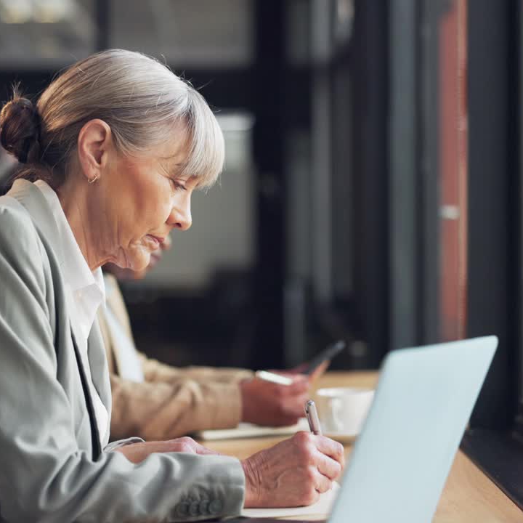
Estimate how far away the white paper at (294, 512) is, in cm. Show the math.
Endpoints: (240, 514), (339, 485)
Actual size ~ 13.6 cm
Apparent size = sqrt((339 - 240)**2 + (514 - 485)**2) = 103 px
Focal length ~ 900 px
Depth = focal length * actual size / apparent size = 900 * 13.6 / 103 = 118.8 cm
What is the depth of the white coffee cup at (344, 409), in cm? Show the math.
Endpoints: (314, 398), (373, 398)
Actual size ~ 11.2 cm
Apparent size = 373 - 314 = 59 px
Depth = focal length * actual size / apparent size = 900 * 11.2 / 59 = 170.8 cm
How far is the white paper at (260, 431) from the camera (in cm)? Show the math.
Endpoints: (199, 434), (308, 426)
Actual size ~ 22.4 cm
Apparent size = sqrt((308 - 199)**2 + (434 - 426)**2) = 109 px
Depth = focal length * actual size / apparent size = 900 * 22.4 / 109 = 185.0 cm
